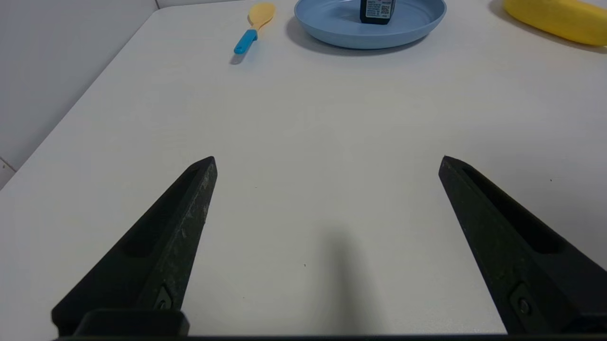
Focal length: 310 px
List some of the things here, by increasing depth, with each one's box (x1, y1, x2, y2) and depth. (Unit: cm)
1. blue plate: [295, 0, 446, 49], 42.6 cm
2. yellow and blue spoon: [234, 2, 276, 54], 46.5 cm

